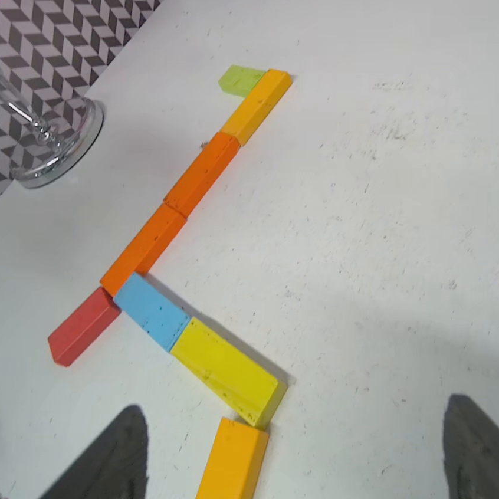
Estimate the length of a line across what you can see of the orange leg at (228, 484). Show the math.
Physical span ≈ 3.0 cm
Edge pixels: (203, 476), (253, 492)
Apparent span = √((253 - 203)² + (492 - 476)²) = 52 px
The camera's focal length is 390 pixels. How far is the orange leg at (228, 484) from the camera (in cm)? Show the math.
Distance from the camera = focal length · physical span / apparent span = 390 · 3.0 / 52 = 22.5 cm
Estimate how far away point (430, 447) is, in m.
0.202
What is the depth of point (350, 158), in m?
0.332
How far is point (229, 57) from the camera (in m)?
0.507
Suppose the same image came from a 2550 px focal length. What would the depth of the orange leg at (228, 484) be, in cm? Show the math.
Distance from the camera = focal length · physical span / apparent span = 2550 · 3.0 / 52 = 147.1 cm
